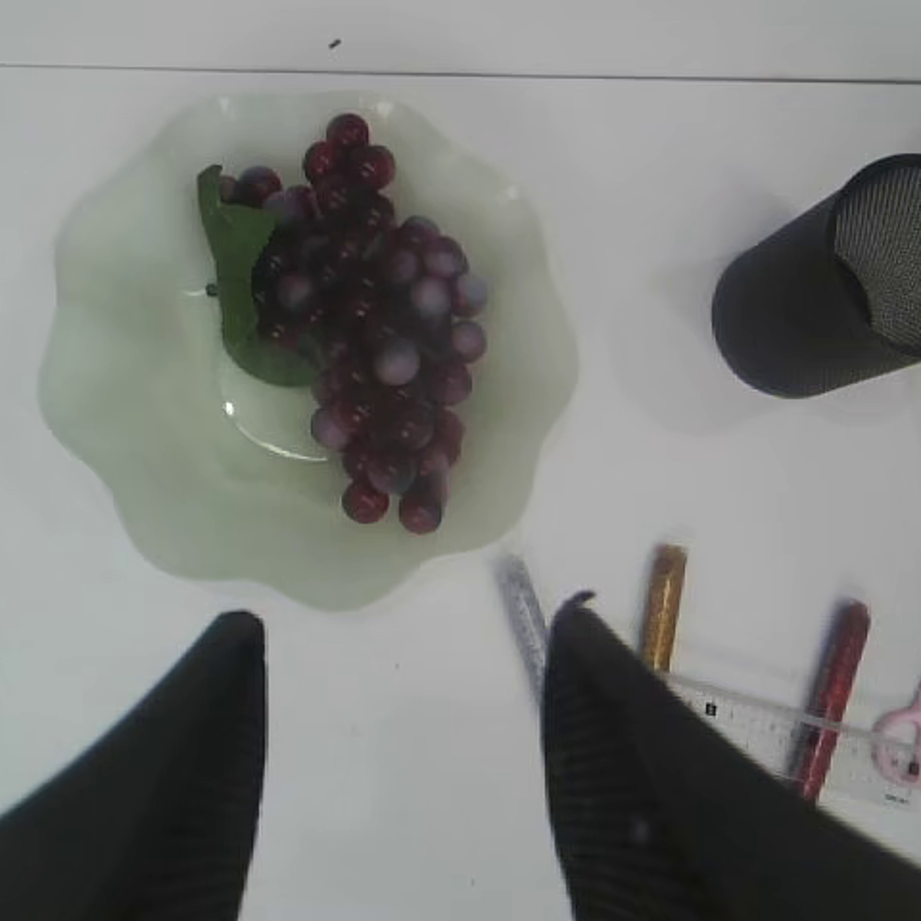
left/right shift for the plate located at [225, 494] - 8 cm left
the plate located at [225, 494] observed depth - 41 cm
